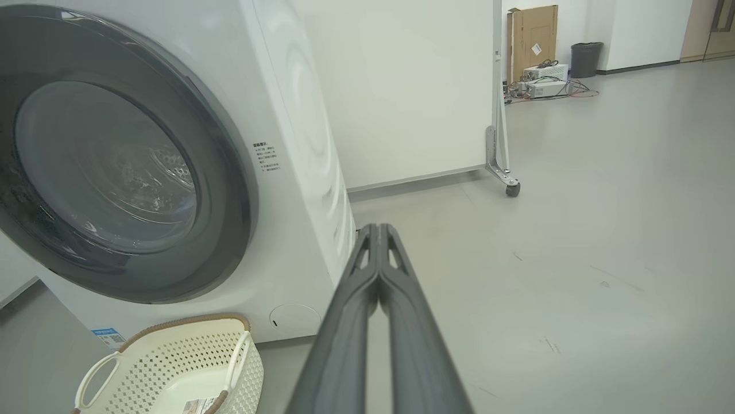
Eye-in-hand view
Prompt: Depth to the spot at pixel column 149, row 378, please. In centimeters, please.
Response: Looks like 54.7 cm.

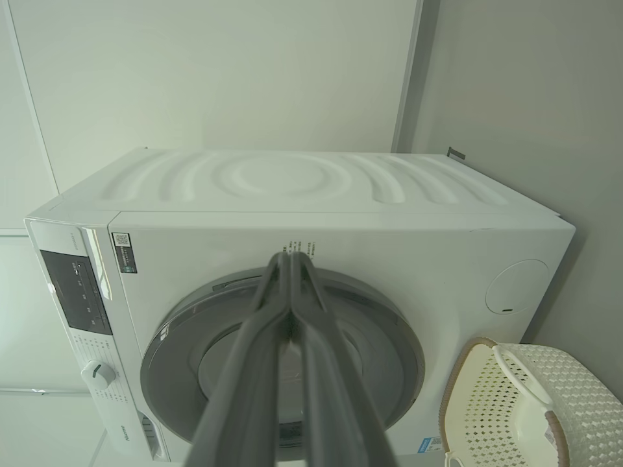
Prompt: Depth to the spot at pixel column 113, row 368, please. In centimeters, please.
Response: Looks like 52.2 cm.

